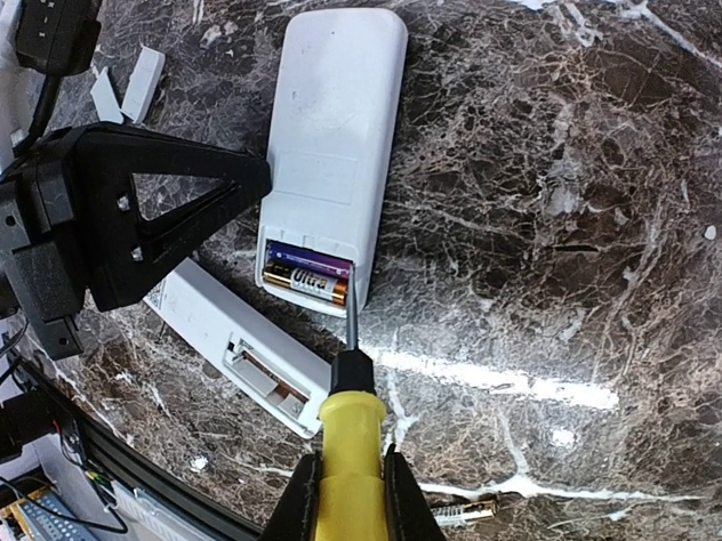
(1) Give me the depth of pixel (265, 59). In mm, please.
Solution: Roughly 175 mm
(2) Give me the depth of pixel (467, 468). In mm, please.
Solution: Roughly 170 mm
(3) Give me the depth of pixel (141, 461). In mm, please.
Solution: Roughly 300 mm
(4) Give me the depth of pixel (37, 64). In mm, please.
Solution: Roughly 84 mm
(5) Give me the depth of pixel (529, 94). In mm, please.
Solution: Roughly 133 mm
